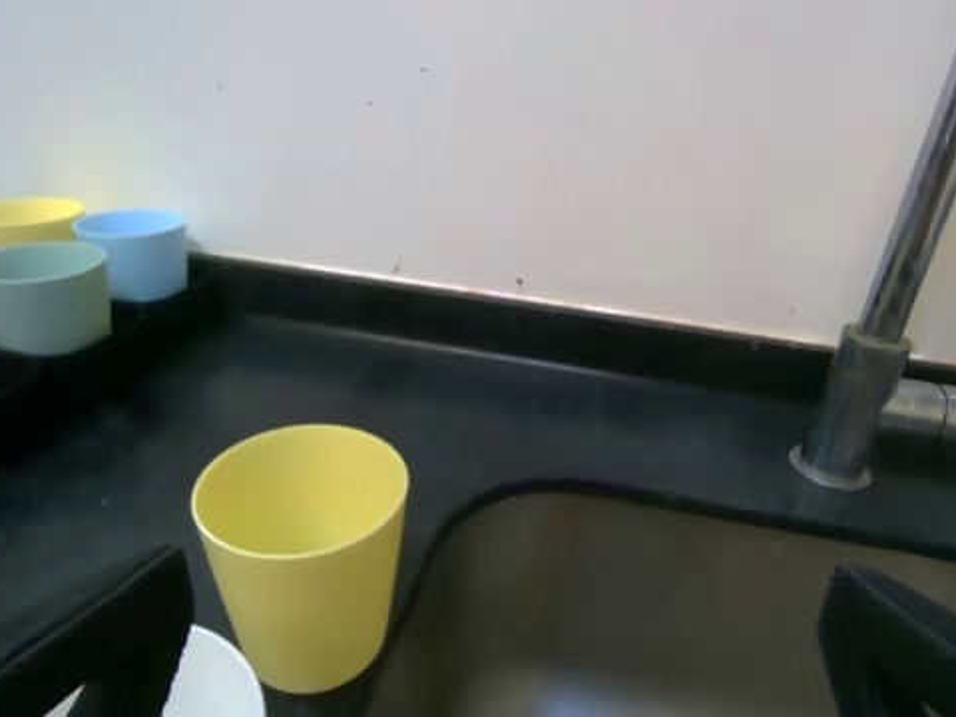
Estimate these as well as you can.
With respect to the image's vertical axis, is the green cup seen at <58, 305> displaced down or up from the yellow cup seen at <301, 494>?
up

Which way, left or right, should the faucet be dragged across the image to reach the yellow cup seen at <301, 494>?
left

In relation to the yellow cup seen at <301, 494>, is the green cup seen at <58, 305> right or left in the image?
left

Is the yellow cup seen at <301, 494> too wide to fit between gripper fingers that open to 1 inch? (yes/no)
yes

